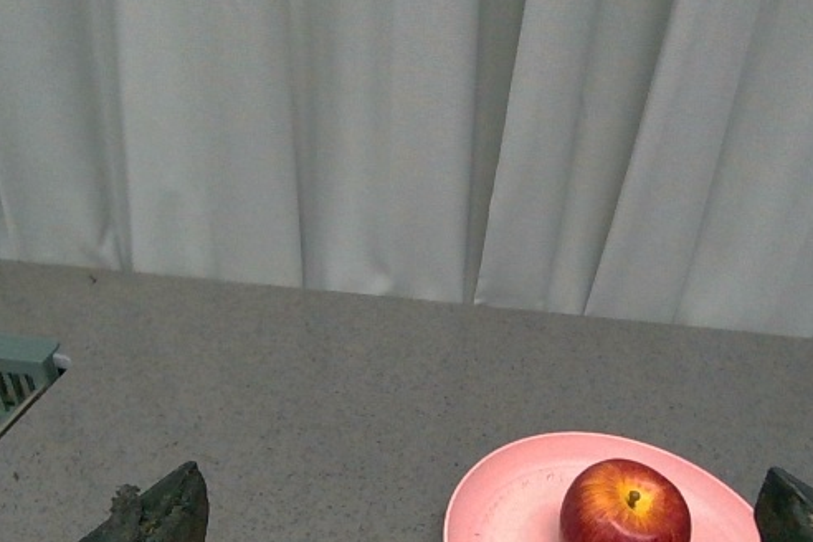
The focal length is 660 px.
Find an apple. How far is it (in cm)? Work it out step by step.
Position in the image: (623, 513)
Opposite edges: (561, 529), (689, 529)
Apparent span = 689 − 561 = 128 px
Physical span ≈ 7.5 cm
Depth = focal length × physical span ÷ apparent span = 660 × 7.5 ÷ 128 = 38.7 cm
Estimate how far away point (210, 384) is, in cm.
60.2
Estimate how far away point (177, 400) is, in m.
0.578
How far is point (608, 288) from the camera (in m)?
0.721
